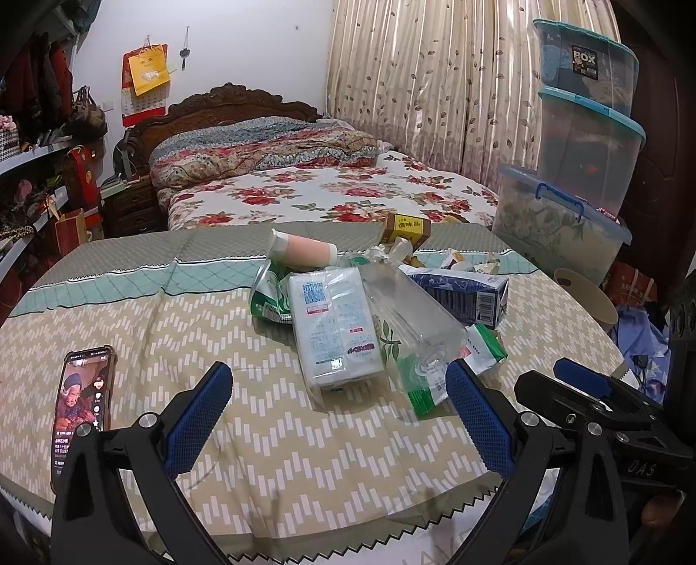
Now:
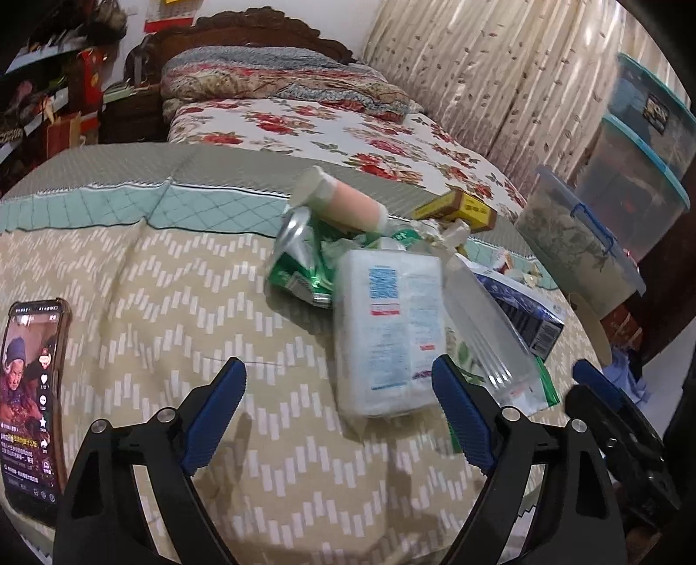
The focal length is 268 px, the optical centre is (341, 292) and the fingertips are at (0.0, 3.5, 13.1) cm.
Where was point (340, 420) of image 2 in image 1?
[310, 399]
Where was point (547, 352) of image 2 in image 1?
[492, 319]
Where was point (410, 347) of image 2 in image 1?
[341, 332]
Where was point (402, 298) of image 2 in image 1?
[329, 300]
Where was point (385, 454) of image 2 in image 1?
[350, 422]
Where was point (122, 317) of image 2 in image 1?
[154, 354]
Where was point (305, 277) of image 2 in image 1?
[271, 304]
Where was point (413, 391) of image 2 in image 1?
[350, 363]
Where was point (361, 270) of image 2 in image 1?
[297, 287]
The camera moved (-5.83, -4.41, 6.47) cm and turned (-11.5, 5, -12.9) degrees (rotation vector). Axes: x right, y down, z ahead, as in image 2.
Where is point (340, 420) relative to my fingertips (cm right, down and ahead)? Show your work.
Same point in image 1: (310, 399)
Lens distortion: small
Corrected for the turn = (310, 399) rotated by (11.5, -5, 12.9) degrees = (272, 331)
Disparity in y = 331 − 420 = -89 px
Pixels from centre = 331 − 292 = 39 px
Depth = (focal length × move down − pixels from centre × move ahead) ÷ disparity = (268 × (-4.41) − 39 × 6.47) ÷ (-89) = (-1181.88 − 252.33) ÷ (-89) = -1434.21 ÷ (-89) = 16.1 cm
Right of the camera ≈ -0.1 cm
Down from the camera ≈ 8.4 cm
Offset = (right, down, depth) − fingertips = (-0.1, 8.4, 16.1) − (0.0, 3.5, 13.1) = (-0.1, 4.9, 3.0) cm
Would the fingertips close on that exact spot? no
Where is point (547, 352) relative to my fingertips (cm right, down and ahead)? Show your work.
Same point in image 1: (492, 319)
Lens distortion: too large to triangulate
Estimated depth ≈ 17.7 cm
Right of the camera ≈ 17.9 cm
Down from the camera ≈ 5.3 cm
Offset = (right, down, depth) − fingertips = (17.9, 5.3, 17.7) − (0.0, 3.5, 13.1) = (17.9, 1.8, 4.6) cm
Would the fingertips close on that exact spot? no
